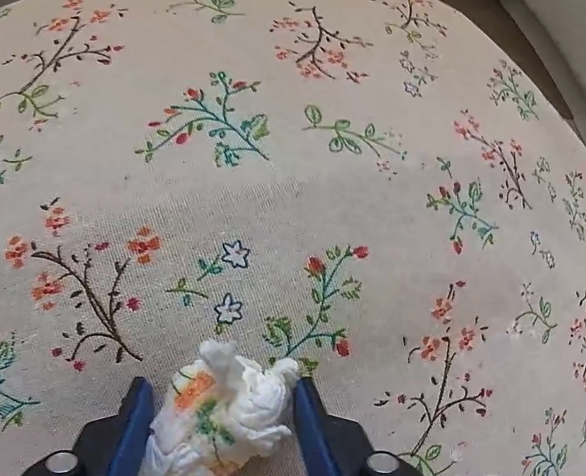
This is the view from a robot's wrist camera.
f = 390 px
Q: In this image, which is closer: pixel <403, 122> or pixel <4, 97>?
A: Pixel <4, 97>
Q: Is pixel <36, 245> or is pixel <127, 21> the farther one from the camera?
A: Pixel <127, 21>
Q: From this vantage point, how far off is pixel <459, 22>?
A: 0.234 metres
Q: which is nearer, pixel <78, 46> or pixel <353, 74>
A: Pixel <78, 46>
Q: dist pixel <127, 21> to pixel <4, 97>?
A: 0.065 metres
